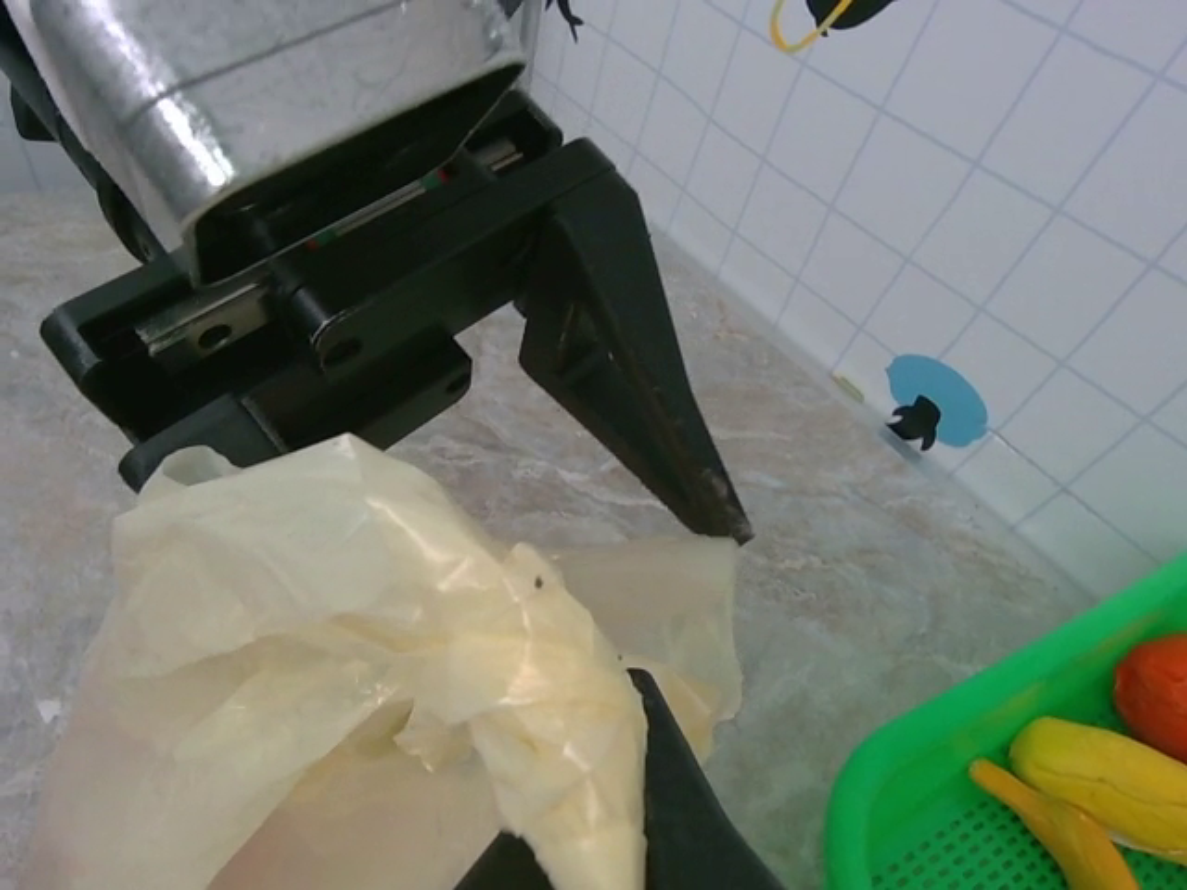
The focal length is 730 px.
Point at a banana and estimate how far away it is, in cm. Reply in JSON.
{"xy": [1098, 770], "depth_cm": 36.8}
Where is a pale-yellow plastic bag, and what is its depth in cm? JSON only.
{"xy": [340, 686], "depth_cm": 8.6}
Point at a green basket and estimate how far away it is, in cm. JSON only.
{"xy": [913, 826], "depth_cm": 36.7}
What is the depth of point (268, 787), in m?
0.088
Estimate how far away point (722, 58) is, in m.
0.609
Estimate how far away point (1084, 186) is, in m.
0.445
